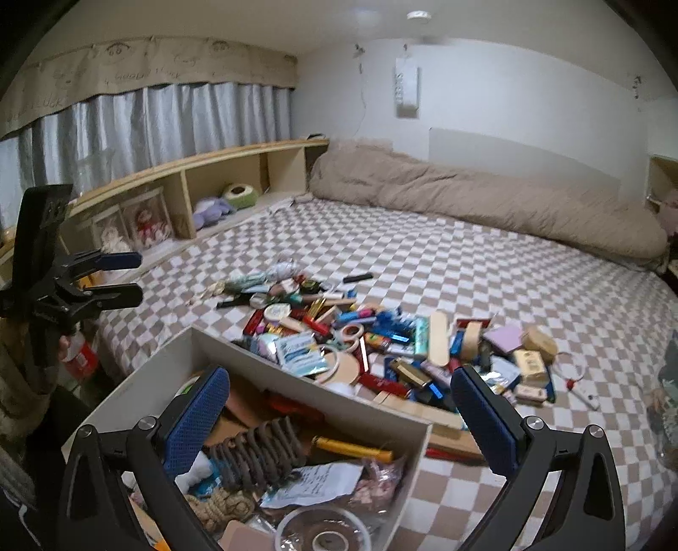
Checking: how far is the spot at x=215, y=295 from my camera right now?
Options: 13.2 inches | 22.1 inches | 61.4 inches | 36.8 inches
22.1 inches
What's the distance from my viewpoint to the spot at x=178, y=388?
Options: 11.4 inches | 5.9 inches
11.4 inches
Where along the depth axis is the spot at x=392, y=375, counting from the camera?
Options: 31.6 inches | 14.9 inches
14.9 inches
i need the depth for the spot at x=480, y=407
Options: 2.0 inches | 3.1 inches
3.1 inches
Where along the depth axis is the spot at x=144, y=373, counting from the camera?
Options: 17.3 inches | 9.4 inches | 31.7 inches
9.4 inches
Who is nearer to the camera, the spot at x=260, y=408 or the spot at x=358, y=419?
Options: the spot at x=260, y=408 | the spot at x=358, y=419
the spot at x=358, y=419
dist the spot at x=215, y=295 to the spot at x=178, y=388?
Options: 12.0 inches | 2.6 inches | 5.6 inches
12.0 inches
